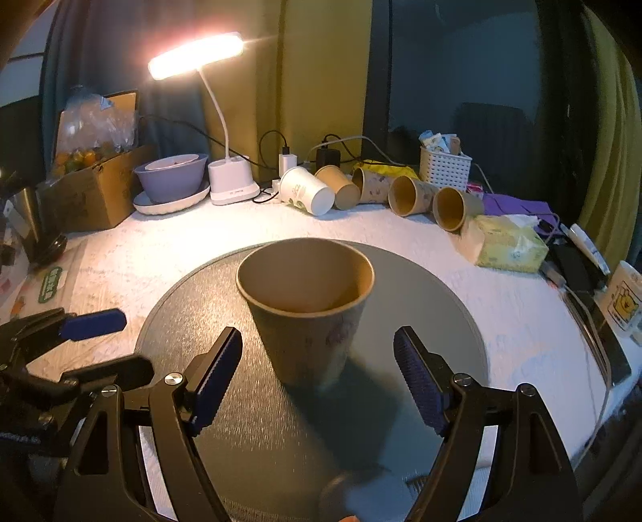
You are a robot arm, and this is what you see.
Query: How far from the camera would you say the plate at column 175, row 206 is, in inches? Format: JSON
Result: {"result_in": 15.7}
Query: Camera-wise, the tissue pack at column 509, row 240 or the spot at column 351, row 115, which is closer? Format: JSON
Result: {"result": "tissue pack at column 509, row 240"}
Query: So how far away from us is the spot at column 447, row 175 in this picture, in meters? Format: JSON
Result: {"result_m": 0.434}
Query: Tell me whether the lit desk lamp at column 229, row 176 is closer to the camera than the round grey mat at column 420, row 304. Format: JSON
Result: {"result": false}
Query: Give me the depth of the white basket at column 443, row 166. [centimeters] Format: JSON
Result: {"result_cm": 42.7}
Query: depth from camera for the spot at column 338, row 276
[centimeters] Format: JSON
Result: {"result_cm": 15.7}
